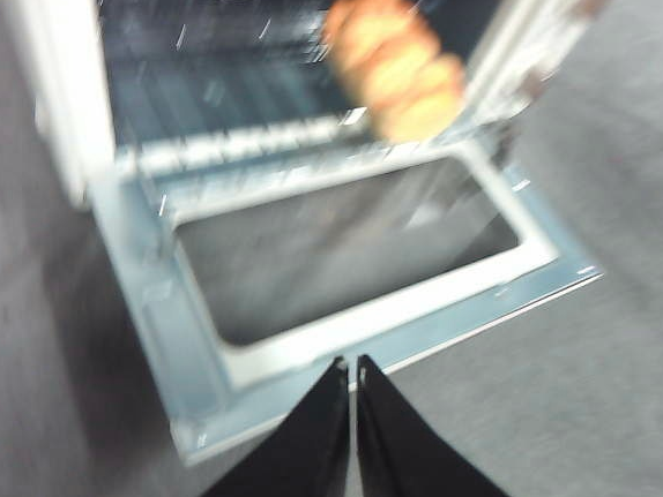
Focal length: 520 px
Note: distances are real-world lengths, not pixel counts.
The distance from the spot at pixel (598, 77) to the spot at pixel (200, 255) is 490 millimetres.
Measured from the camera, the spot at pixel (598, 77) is 576 millimetres away.
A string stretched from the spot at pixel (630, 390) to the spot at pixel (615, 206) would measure 178 millimetres.
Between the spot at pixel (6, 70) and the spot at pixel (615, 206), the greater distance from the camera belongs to the spot at pixel (615, 206).
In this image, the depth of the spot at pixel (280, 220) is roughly 369 millimetres.
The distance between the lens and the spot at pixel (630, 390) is 367 millimetres.
